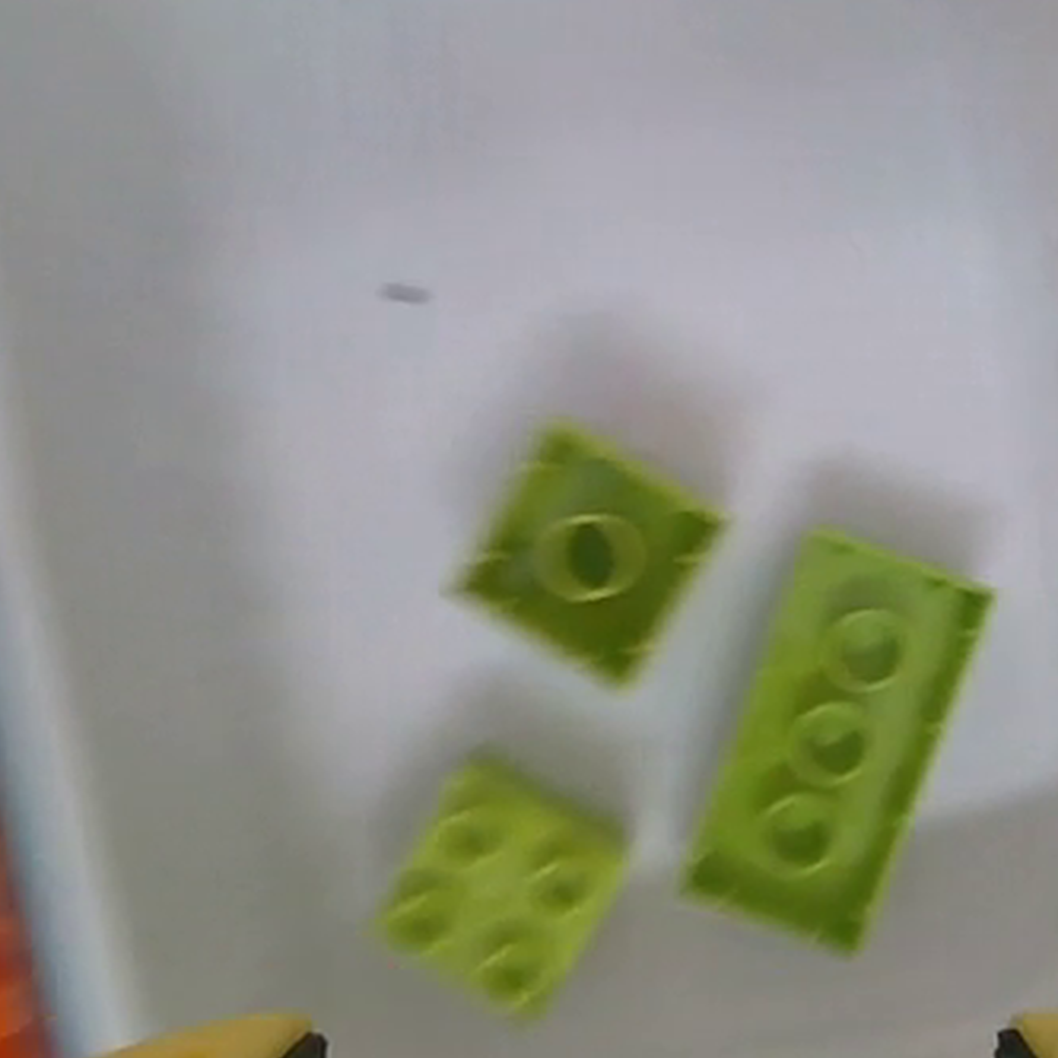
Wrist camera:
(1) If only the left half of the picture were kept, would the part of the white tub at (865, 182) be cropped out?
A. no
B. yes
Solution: B
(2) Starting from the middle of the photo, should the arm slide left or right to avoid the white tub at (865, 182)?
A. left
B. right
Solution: A
